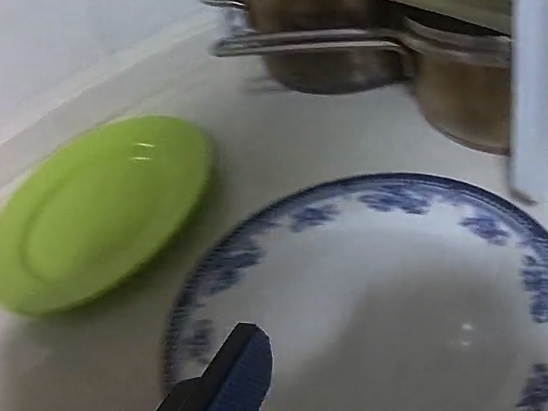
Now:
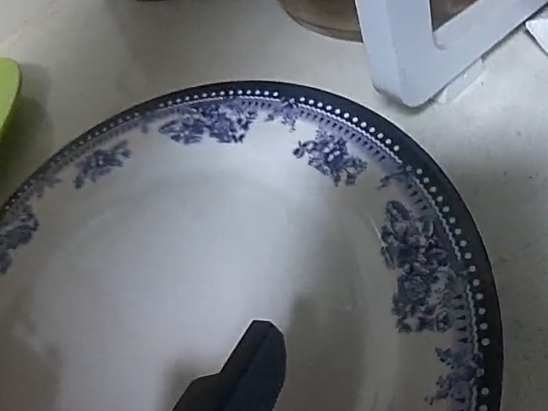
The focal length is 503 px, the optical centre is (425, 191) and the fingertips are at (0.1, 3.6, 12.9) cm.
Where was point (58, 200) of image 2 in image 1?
[278, 238]
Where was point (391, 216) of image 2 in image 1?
[525, 267]
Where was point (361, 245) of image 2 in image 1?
[508, 283]
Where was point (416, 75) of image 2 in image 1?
[541, 183]
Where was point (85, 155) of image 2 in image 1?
[297, 210]
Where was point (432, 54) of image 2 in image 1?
out of view
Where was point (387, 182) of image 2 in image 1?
[524, 246]
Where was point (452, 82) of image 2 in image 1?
out of view
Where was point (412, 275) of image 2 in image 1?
[541, 301]
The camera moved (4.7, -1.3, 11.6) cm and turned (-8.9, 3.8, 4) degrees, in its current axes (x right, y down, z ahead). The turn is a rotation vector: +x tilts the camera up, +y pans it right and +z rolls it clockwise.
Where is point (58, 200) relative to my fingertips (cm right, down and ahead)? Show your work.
Same point in image 1: (278, 238)
Lens distortion: too large to triangulate
Depth ~ 17.2 cm
Right of the camera ~ -15.6 cm
Down from the camera ~ 0.4 cm
From the fingertips = (right, down, depth) - fingertips = (-15.6, 0.4, 17.2) - (0.1, 3.6, 12.9) = (-15.7, -3.2, 4.3) cm
If I closed now, would that point be between the fingertips? no
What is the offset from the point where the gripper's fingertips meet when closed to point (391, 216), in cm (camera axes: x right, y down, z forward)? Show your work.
Same point in image 1: (525, 267)
Lens distortion: small
Corrected for the turn = (525, 267) rotated by (8.9, -3.8, -4) degrees = (492, 182)
Shift in x = 492 - 391 = 101 px
Pixels from centre = 492 - 425 = 67 px
Depth = (focal length * move right - pixels from centre * move ahead) / shift = (503 * 4.7 - 67 * 11.6) / 101 = (2364.1 - 777.2) / 101 = 1586.9 / 101 = 15.7 cm
Right of the camera = (x - centre x) * depth / focal length = (391 - 425) * 15.7 / 503 = -1.1 cm
Down from the camera = (y - centre y) * depth / focal length = (216 - 191) * 15.7 / 503 = 0.8 cm
From the fingertips = (right, down, depth) - fingertips = (-1.1, 0.8, 15.7) - (0.1, 3.6, 12.9) = (-1.2, -2.8, 2.8) cm
If I closed now, would that point be between the fingertips? no
